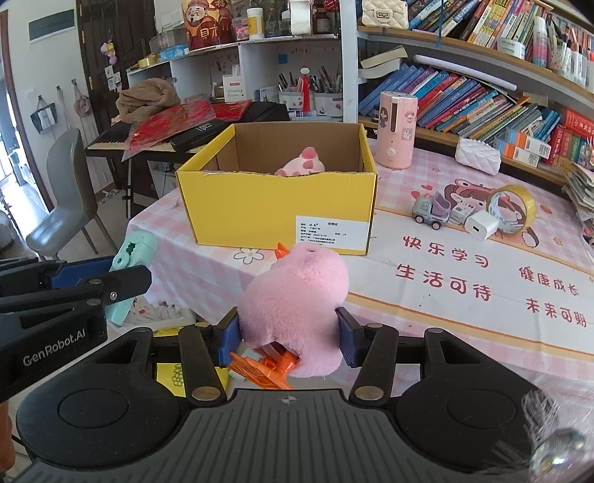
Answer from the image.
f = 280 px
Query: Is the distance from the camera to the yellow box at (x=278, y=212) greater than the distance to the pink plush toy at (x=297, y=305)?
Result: yes
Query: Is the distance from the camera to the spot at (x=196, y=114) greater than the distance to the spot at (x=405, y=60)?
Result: yes
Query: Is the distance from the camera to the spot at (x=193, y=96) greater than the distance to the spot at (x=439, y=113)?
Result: yes
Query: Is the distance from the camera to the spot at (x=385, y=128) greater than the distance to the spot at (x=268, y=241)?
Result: yes
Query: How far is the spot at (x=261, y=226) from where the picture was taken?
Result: about 35.0 cm
